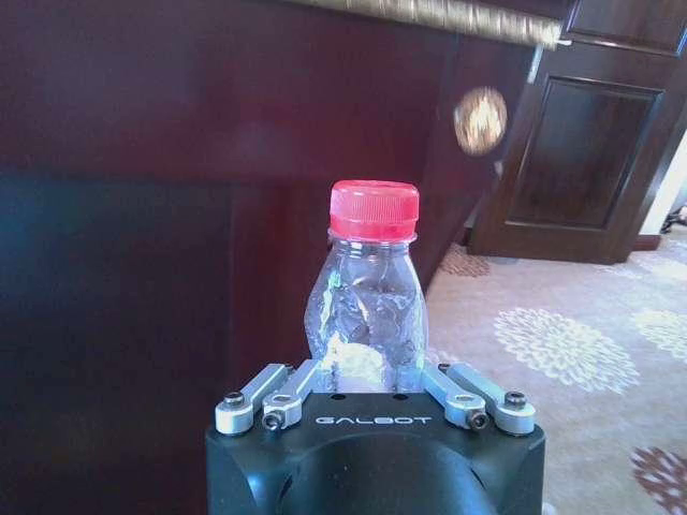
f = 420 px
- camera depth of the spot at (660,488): 89.1 cm
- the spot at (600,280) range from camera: 186.4 cm
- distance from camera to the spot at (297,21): 24.9 cm
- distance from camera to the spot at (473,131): 31.8 cm
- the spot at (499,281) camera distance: 171.2 cm
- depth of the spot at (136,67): 23.5 cm
